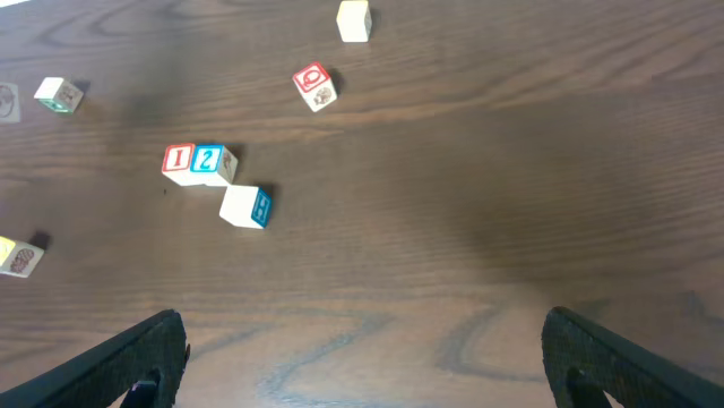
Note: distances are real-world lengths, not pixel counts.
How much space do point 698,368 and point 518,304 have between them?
0.372ft

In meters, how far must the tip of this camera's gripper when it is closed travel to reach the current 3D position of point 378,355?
0.203

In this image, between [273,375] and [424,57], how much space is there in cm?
33.2

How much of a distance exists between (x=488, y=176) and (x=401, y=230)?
0.293 feet

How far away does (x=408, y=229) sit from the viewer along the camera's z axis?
1.029 ft

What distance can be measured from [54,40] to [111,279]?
40.1cm

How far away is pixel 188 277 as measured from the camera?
1.106 feet

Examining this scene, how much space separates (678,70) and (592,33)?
8.0 centimetres

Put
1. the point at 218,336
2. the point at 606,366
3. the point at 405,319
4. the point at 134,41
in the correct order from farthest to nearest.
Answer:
the point at 134,41
the point at 218,336
the point at 405,319
the point at 606,366

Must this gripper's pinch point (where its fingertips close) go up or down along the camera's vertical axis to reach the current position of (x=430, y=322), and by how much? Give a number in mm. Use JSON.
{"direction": "down", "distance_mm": 57}

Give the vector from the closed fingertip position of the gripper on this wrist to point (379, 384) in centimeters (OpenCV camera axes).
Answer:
(1.6, 10.1, 17.8)

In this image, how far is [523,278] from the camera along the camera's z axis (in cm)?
28.1

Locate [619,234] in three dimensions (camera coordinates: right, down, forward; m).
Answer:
(0.200, 0.024, 0.280)

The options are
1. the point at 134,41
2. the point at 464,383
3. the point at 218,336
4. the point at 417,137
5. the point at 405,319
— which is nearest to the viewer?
the point at 464,383

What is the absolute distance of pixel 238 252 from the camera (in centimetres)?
33.7

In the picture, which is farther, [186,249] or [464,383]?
[186,249]

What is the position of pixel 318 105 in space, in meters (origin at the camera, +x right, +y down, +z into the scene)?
(-0.041, -0.099, 0.377)

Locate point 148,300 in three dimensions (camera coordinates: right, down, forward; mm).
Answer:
(-193, 90, 335)

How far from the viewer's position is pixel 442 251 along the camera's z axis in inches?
11.86

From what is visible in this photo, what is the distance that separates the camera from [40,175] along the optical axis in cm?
42.4

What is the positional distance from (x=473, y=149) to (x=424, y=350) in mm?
177

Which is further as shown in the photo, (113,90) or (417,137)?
(113,90)

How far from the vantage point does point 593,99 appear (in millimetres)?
327

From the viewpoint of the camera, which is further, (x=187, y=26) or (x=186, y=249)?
(x=187, y=26)

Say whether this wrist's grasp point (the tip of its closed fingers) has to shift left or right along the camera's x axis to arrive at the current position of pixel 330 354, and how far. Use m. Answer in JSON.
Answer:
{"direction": "left", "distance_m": 0.022}

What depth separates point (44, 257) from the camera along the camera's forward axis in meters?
0.377

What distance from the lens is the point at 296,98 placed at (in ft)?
1.291
